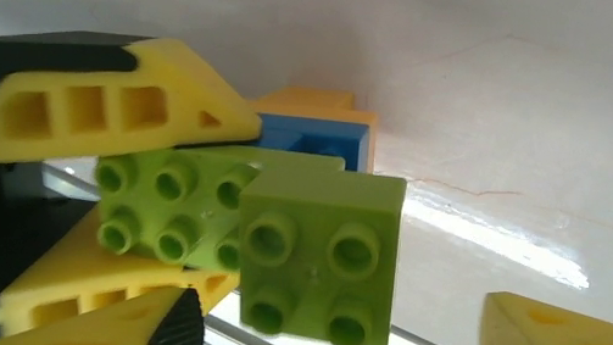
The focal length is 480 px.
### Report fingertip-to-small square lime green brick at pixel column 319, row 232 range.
17 mm

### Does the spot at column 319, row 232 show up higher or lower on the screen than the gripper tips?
higher

